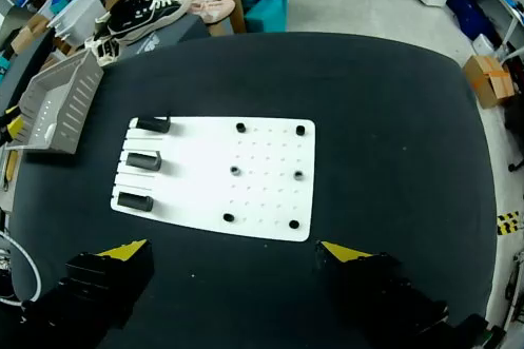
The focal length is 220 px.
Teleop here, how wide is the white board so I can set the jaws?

6.2 in

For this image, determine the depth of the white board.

11.6 in

